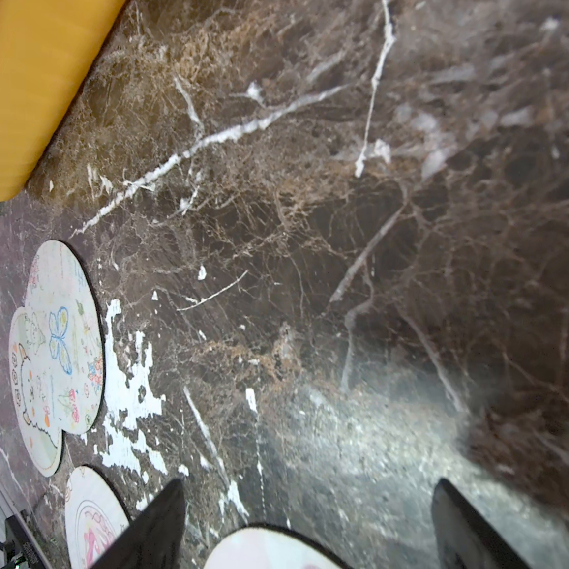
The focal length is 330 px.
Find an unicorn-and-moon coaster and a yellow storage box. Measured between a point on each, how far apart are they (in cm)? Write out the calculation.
Unicorn-and-moon coaster: at (58, 375), depth ≈ 32.0 cm
Yellow storage box: at (31, 29), depth ≈ 18.6 cm
Offset across the image ≈ 23.6 cm
Depth offset = 32.0 - 18.6 = 13.4 cm
Distance = √(offset across the image² + depth offset²) = √(23.6² + 13.4²) = 27.1 cm
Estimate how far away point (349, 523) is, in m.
0.138
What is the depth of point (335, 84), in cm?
12.6
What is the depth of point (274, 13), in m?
0.141
